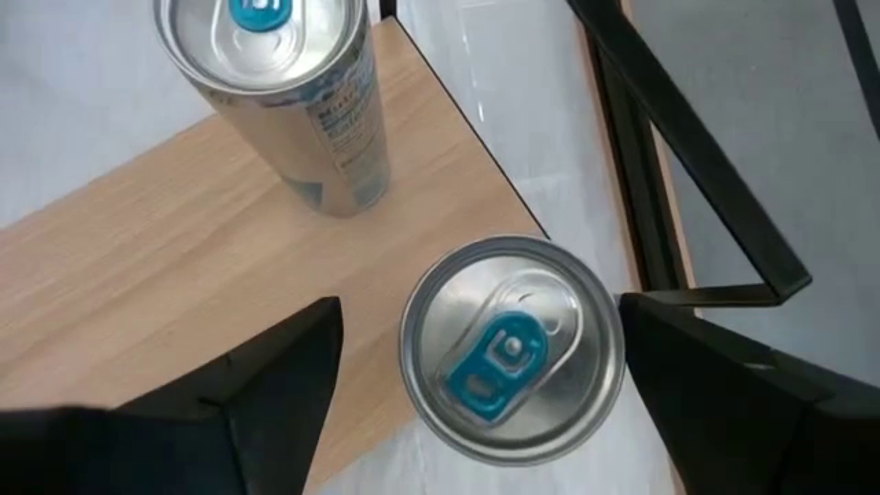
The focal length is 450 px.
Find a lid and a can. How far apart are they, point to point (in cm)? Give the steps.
Lid: pixel (249, 46), depth ≈ 11.2 cm
Can: pixel (512, 332), depth ≈ 9.9 cm
Gap in the image plane ≈ 9.4 cm
Depth gap = 11.2 - 9.9 = 1.3 cm
Straight-line distance = √(gap in the image plane² + depth gap²) = √(9.4² + 1.3²) = 9.5 cm
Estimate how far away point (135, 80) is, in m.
0.29
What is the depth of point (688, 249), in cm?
28.2
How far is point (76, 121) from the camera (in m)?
0.28
